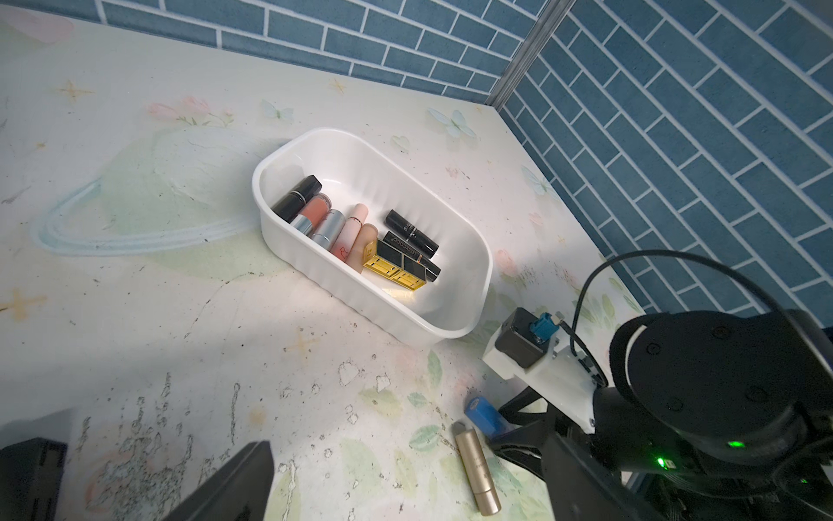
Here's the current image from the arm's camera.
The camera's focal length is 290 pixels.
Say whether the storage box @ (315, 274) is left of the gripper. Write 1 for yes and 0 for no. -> 1
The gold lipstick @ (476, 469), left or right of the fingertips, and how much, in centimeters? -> right 6.3 centimeters
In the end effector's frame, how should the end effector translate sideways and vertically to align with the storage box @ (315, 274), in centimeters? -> left 8.9 centimeters / down 3.7 centimeters
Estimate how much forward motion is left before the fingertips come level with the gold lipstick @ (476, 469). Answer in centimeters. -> 10.2 centimeters
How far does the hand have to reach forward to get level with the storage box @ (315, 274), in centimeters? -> 19.3 centimeters
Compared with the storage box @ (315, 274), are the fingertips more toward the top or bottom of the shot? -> bottom
